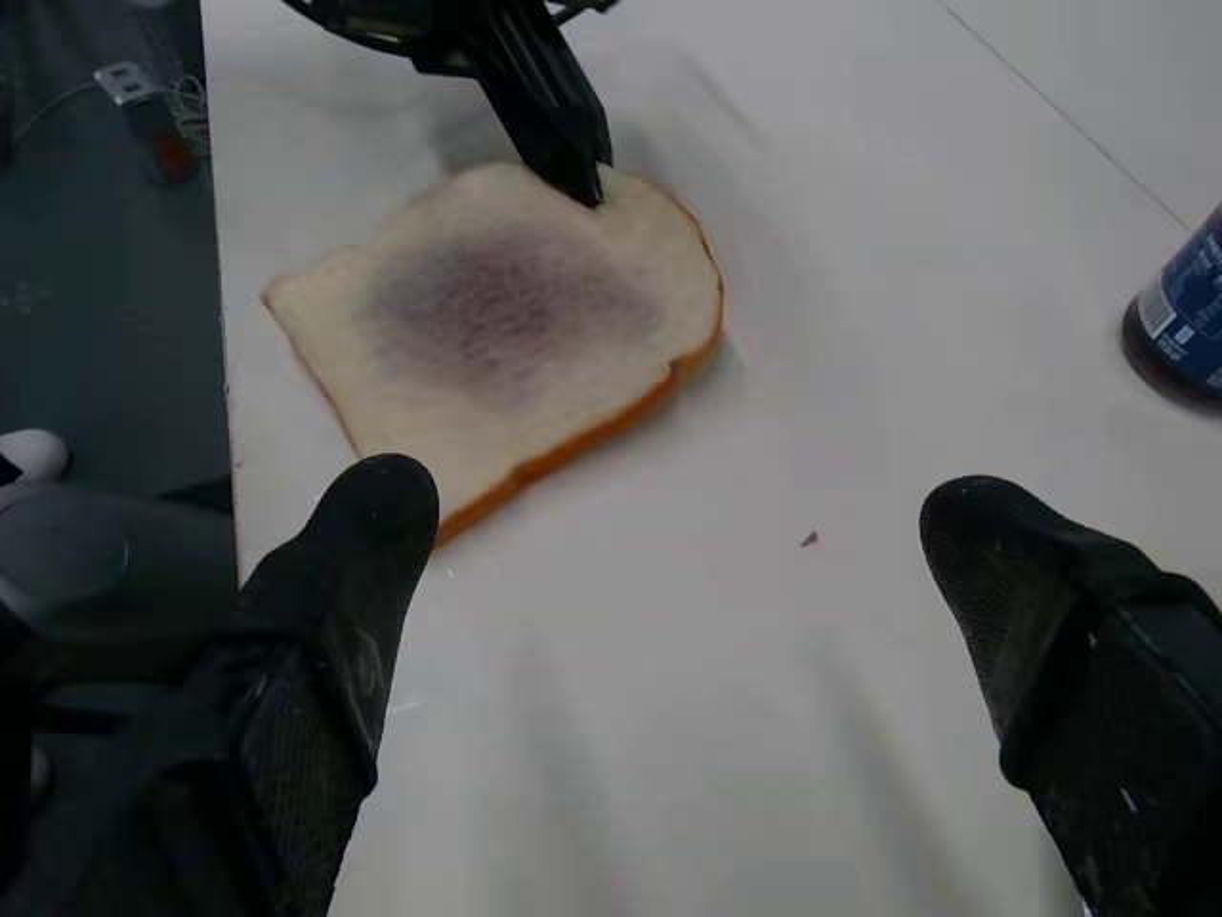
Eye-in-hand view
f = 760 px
Tell me the width of the bread slice in the real world.
A) 14.1 cm
B) 6.6 cm
Answer: A
How far away does the bread slice sit from the point where this was shot?
A) 25.6 cm
B) 14.1 cm
C) 4.3 cm
D) 7.8 cm
Answer: A
